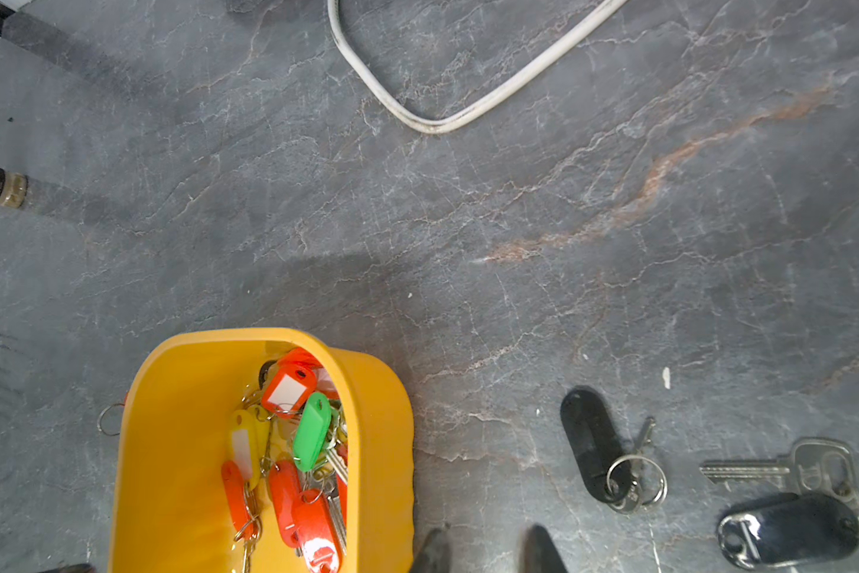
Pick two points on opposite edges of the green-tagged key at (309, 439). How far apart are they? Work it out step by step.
Actual size: about 4.7 cm
Endpoints: (299, 470), (324, 395)
Size in the image = sqrt((324 - 299)^2 + (470 - 395)^2) = 79 px
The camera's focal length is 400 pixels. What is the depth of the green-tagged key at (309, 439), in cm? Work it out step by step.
Distance = focal length * actual size / size in the image = 400 * 4.7 / 79 = 23.8 cm
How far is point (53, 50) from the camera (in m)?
0.448
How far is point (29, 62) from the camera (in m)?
0.468
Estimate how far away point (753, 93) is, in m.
0.180
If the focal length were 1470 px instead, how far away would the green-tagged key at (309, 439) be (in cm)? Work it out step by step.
Distance = focal length * actual size / size in the image = 1470 * 4.7 / 79 = 87.5 cm
